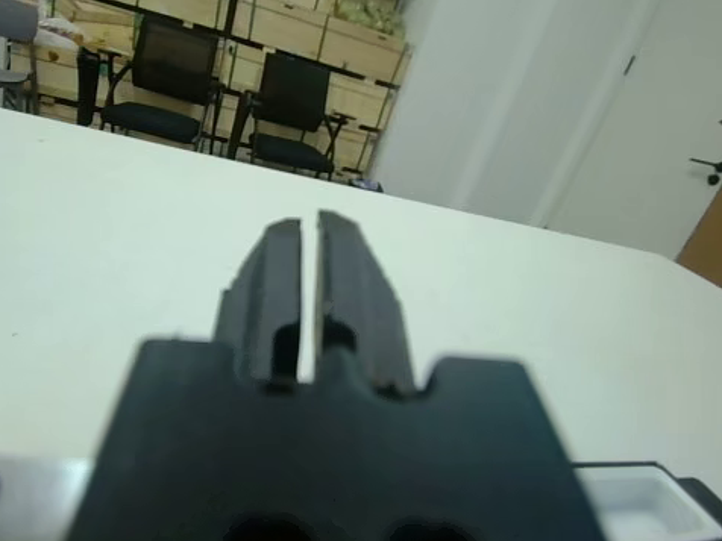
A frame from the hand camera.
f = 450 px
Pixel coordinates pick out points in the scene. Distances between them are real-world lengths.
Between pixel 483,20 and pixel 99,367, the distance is 133.3 in.
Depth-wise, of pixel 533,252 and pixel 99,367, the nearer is pixel 99,367.
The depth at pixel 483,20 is 118.4 in.
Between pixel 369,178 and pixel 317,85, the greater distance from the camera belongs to pixel 369,178.
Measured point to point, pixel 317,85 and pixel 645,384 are 113.4 in apart.
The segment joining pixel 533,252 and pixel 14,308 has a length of 26.4 in.
